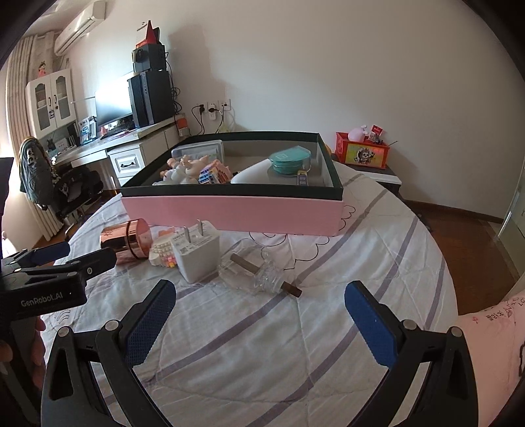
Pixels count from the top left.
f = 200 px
If the rose-gold cylinder at pixel column 130, row 239 were picked up and set down at the pink-sided box at pixel column 281, row 206, it would have traveled across the image to the right.
from the camera's view, the pink-sided box at pixel column 281, row 206 is, relative to the white charger plug at pixel column 196, row 246, on the right.
